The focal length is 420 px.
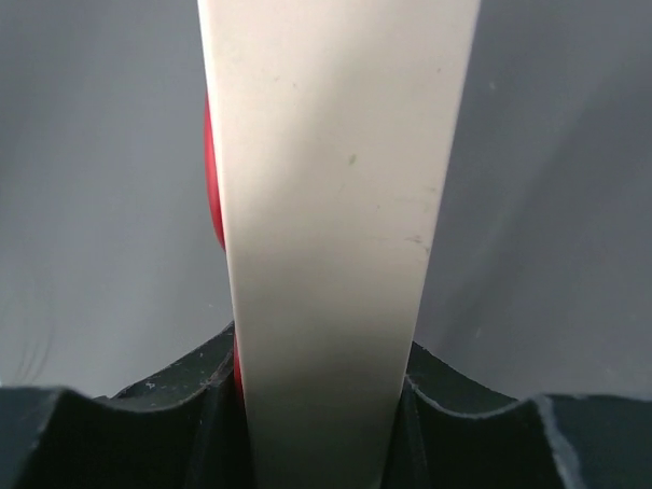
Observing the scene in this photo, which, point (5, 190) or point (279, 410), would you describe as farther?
point (5, 190)

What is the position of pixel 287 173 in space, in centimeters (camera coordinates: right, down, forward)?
(-0.6, -1.0, 6.1)

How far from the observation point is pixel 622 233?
150 mm

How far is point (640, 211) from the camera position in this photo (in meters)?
0.15

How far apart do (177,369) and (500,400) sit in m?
0.06

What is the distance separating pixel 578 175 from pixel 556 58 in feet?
0.14

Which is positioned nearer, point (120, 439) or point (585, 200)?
point (120, 439)

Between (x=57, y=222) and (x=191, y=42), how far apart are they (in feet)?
0.48

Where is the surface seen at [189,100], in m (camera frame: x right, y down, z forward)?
(-0.072, -0.076, 0.222)

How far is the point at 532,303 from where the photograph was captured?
16.3cm

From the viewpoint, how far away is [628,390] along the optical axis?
152 millimetres

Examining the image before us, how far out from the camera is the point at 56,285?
0.28 m

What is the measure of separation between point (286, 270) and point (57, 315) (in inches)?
10.82

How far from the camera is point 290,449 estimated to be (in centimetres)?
9.2

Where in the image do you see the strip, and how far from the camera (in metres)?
(336, 205), 0.064 metres

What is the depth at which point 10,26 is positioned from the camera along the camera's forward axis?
0.28 m

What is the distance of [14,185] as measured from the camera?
28.6 cm
